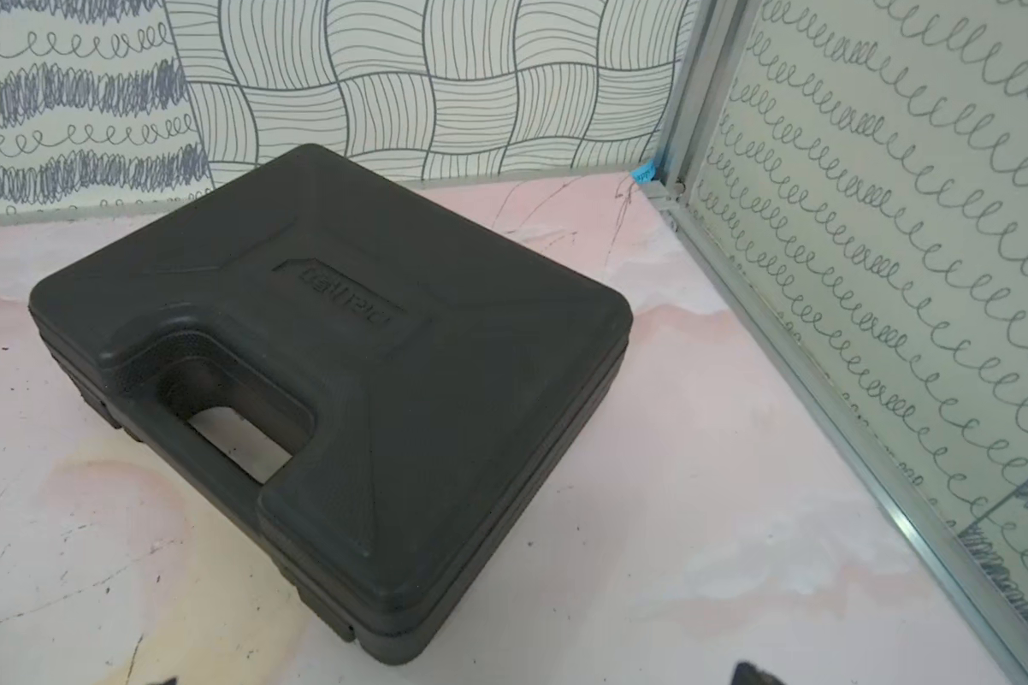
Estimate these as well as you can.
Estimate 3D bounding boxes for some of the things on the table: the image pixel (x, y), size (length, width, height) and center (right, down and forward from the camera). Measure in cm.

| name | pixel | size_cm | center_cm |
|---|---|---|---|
| black plastic tool case | [422, 369] | [22.2, 17.7, 6.5] | [-8.3, 1.2, 27.4] |

